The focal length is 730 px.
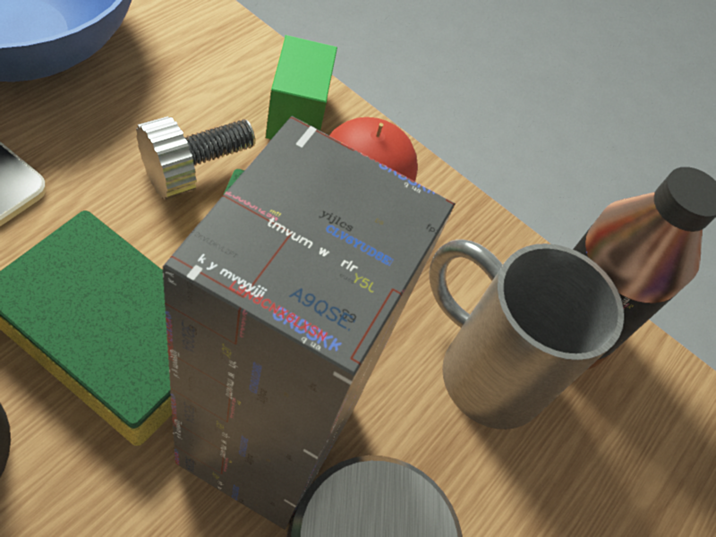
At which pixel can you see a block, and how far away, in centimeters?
[300, 83], 48.2 centimeters

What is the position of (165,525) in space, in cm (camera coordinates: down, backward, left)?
(12.9, -36.8, 9.7)

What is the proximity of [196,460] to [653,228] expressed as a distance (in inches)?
9.99

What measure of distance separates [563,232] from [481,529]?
1.45 metres

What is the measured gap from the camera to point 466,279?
1.582ft

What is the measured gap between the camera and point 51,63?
456 millimetres

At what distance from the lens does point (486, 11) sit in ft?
7.09

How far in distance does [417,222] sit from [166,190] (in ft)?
0.80

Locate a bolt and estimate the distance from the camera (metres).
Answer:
(182, 153), 0.441 metres

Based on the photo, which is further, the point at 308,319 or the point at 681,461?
the point at 681,461

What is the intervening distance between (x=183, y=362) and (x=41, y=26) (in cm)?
36.5

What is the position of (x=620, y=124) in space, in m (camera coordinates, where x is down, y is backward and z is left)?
(-0.393, -2.007, -0.718)

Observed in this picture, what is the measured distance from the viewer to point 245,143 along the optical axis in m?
0.47

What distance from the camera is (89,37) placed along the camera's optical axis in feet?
1.50

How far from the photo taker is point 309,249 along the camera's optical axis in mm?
234

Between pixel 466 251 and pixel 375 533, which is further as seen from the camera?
pixel 466 251

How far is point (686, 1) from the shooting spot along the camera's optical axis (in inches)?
93.91

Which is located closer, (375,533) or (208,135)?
(375,533)

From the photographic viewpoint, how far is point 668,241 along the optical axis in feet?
1.20

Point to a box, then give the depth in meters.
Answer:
[288, 311], 0.221 meters

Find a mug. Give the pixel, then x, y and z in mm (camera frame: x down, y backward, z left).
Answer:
[546, 308], at (23, -426, -109)
